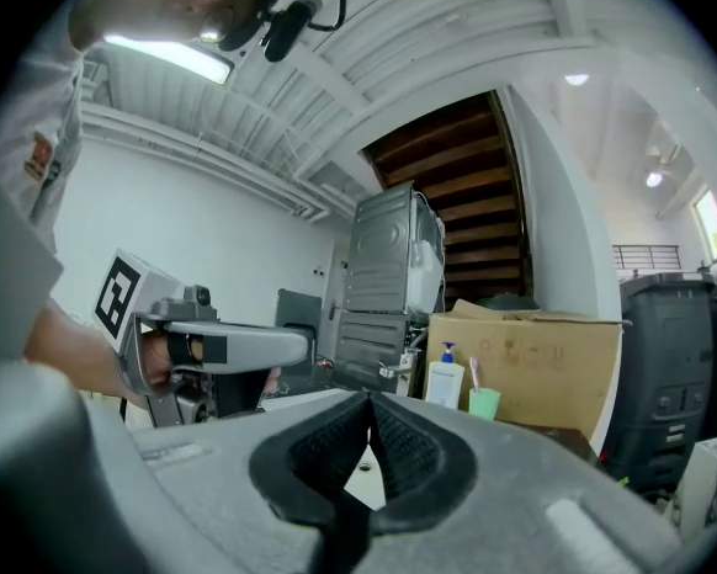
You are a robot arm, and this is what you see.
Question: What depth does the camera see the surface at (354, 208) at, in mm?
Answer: The estimated depth of the surface at (354, 208) from the camera is 2790 mm.

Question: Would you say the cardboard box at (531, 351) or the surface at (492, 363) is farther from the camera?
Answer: Of the cardboard box at (531, 351) and the surface at (492, 363), the one sitting further away is the surface at (492, 363).

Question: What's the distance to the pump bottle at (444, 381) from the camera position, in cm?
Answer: The camera sees the pump bottle at (444, 381) at a depth of 41.4 cm.

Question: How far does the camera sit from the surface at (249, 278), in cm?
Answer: The surface at (249, 278) is at a depth of 222.2 cm.

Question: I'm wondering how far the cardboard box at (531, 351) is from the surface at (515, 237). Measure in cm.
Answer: Measured point to point, the surface at (515, 237) and the cardboard box at (531, 351) are 199.5 cm apart.

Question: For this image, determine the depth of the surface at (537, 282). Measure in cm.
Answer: The distance between the lens and the surface at (537, 282) is 156.8 cm.

